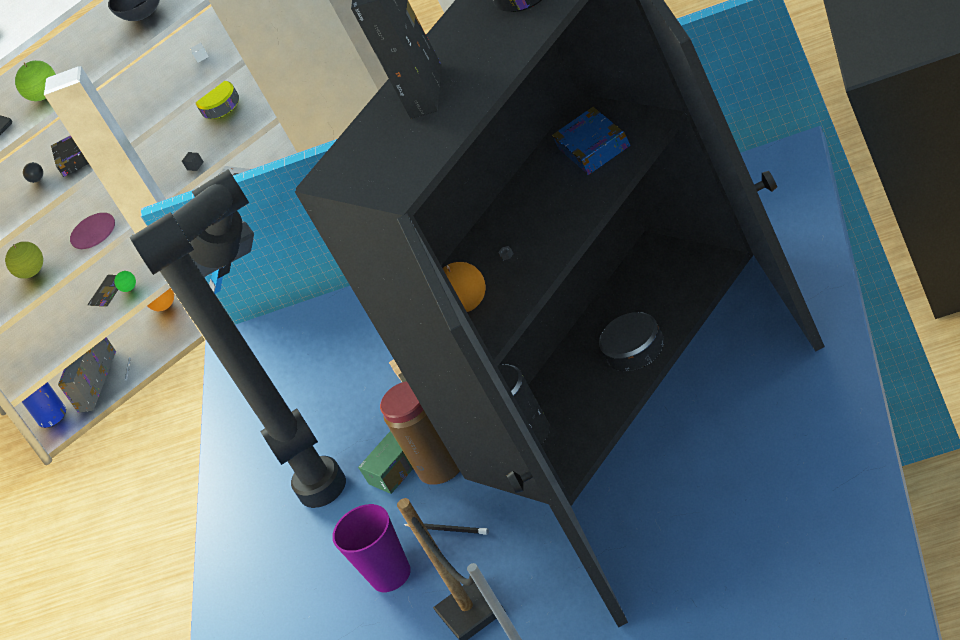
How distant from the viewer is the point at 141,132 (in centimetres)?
506.8

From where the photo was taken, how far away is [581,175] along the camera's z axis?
3471 mm

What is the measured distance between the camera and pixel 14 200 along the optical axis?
507.4 centimetres

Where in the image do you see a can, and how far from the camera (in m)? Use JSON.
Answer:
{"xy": [631, 341], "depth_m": 3.561}

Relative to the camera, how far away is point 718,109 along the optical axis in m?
3.202

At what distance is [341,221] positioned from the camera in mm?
3210

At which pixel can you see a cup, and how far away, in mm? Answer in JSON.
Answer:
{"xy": [372, 547], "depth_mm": 3403}

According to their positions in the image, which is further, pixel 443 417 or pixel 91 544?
pixel 91 544

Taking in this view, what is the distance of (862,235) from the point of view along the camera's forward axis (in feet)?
13.217

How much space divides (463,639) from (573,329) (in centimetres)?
53.5

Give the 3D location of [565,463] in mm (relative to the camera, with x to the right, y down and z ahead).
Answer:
(114, 191, 3497)

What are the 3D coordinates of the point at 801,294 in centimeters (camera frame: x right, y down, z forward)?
(41.8, -3.3, 341.1)

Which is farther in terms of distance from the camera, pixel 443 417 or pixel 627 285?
pixel 627 285

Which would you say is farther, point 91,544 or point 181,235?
point 91,544

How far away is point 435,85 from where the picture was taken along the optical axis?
324.3 cm

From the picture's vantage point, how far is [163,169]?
5236 millimetres

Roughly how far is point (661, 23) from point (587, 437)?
1.973ft

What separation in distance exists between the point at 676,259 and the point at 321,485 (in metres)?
0.592

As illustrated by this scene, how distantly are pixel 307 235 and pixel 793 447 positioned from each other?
0.947 m
